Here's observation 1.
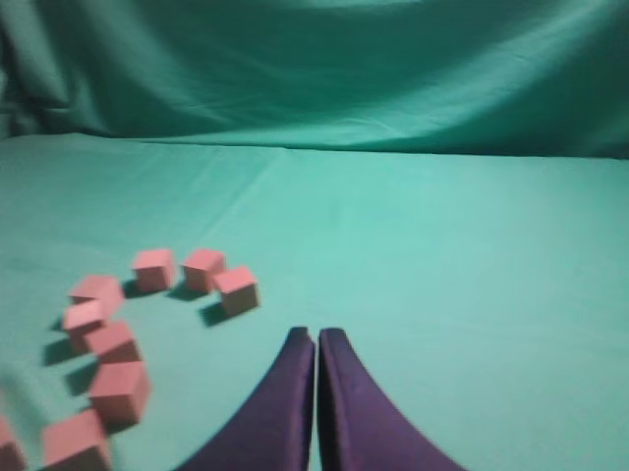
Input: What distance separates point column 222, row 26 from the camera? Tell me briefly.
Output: 0.753 m or so.
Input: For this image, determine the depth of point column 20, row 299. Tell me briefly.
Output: Estimated at 0.477 m.
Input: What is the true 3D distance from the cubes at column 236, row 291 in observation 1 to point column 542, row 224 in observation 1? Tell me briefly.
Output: Close to 0.320 m.
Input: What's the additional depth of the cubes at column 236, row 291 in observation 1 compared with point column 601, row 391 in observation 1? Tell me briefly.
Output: Around 0.093 m deeper.
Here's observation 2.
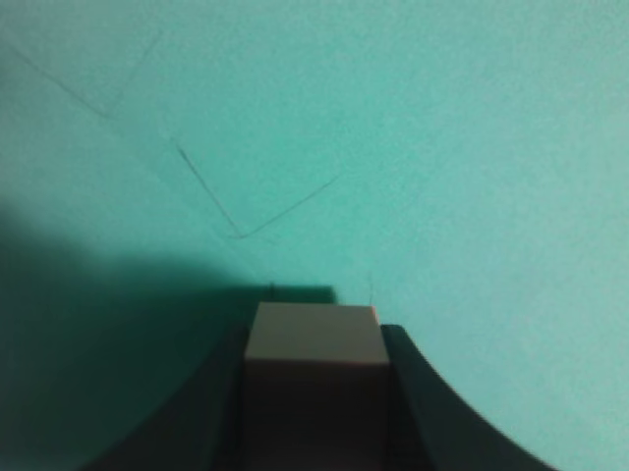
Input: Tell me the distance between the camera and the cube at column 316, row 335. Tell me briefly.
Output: That's 0.108 m.
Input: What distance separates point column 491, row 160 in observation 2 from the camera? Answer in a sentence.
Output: The camera is 0.136 m from point column 491, row 160 in observation 2.
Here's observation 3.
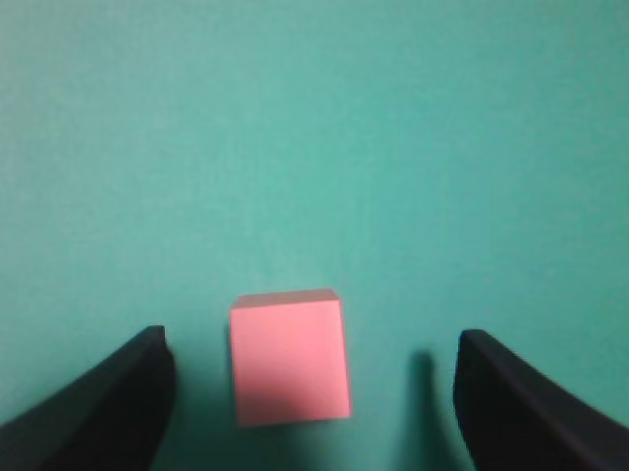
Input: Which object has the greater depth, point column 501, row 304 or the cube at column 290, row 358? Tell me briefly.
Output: Point column 501, row 304 is the farther one.
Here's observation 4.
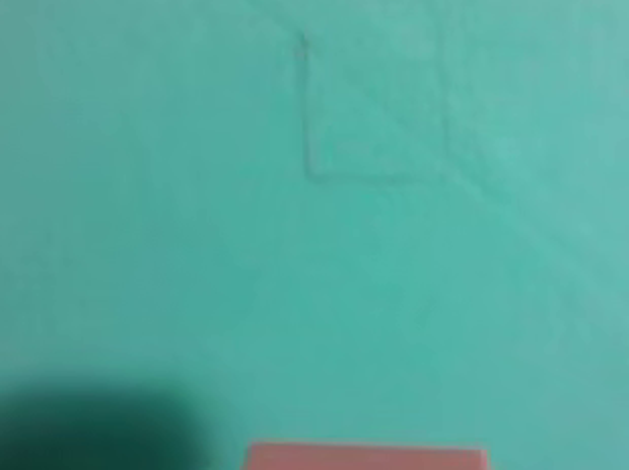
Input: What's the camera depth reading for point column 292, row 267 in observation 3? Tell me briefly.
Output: 0.155 m, roughly.
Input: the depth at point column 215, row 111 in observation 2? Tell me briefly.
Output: It's roughly 0.130 m from the lens.
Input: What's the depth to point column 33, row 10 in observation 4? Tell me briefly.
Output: Looks like 0.222 m.
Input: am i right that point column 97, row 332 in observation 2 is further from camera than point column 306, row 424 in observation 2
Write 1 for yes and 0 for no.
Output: 1
